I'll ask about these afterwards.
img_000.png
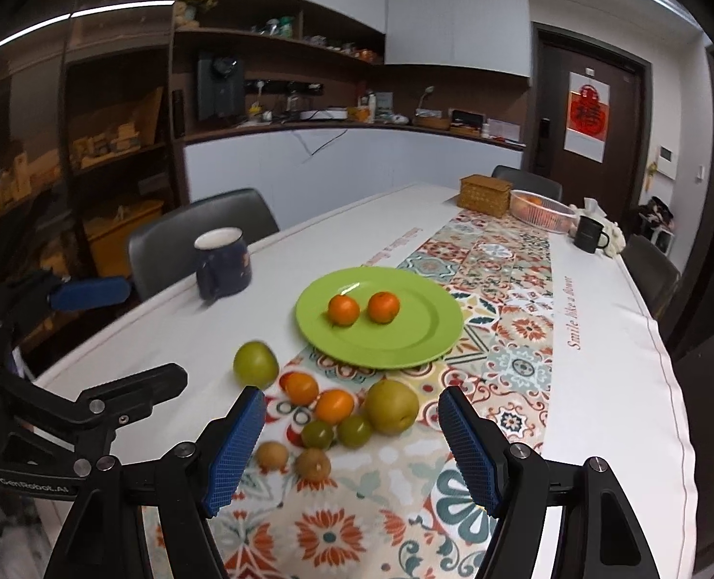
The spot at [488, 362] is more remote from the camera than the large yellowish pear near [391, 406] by 4.0 in.
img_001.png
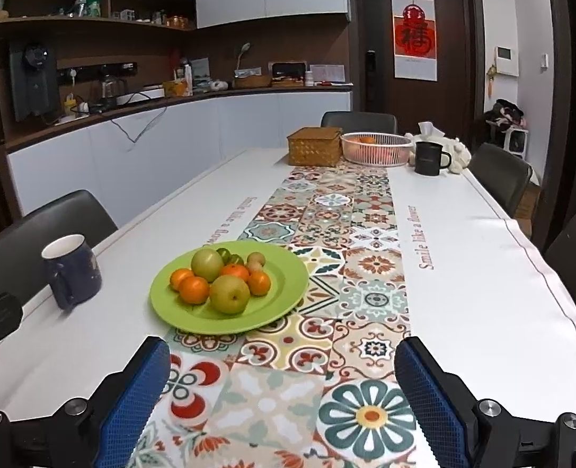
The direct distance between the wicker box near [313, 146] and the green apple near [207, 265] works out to 26.6 in.
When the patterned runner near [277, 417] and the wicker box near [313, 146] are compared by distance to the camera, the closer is the patterned runner.
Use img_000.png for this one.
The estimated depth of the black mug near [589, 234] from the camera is 26.9 in.
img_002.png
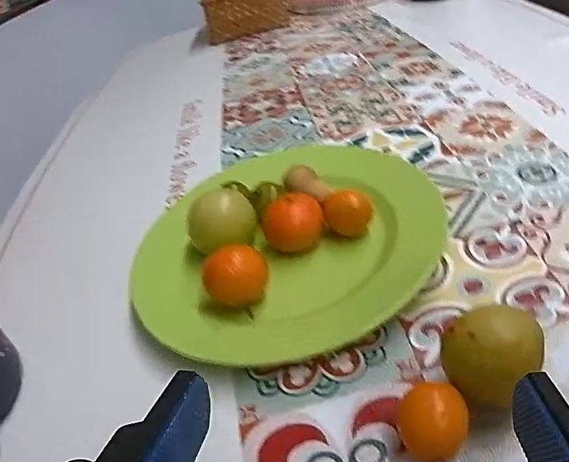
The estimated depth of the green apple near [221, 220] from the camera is 12.3 in.
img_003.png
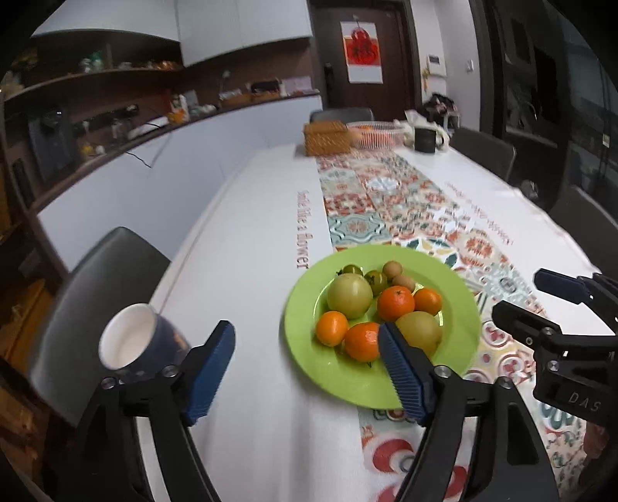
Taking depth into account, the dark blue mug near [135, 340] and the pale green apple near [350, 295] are 8.5 in apart.
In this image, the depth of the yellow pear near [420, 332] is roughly 7.2 in.
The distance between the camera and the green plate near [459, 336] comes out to 7.8 in.
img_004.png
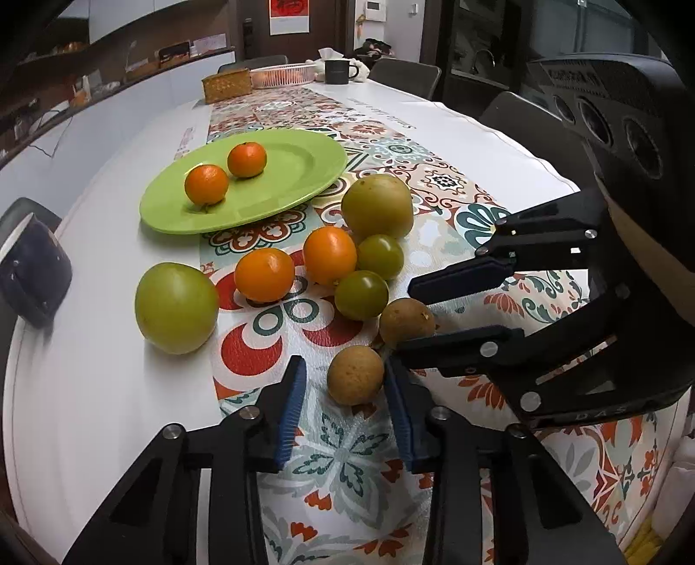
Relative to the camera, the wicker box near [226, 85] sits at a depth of 22.8 in.
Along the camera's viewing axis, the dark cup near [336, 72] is 25.9 in out.
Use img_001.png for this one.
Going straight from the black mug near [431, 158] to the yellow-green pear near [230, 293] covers 31.0 in.
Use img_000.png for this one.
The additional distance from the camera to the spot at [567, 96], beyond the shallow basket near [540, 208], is 26.5 in.
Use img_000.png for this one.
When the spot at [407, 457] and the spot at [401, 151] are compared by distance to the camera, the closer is the spot at [407, 457].
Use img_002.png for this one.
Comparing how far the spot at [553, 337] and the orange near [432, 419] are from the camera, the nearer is the orange near [432, 419].
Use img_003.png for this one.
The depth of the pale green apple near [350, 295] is 9.1 in.
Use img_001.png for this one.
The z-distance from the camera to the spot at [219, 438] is 9.5 in.
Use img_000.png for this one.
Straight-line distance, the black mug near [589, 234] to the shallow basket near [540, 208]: 7.0 in.
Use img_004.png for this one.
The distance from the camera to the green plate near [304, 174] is 9.2 in.
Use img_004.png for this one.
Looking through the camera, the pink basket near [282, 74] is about 25.4 in away.
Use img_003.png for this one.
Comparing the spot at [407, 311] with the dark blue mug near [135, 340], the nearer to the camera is the dark blue mug near [135, 340].
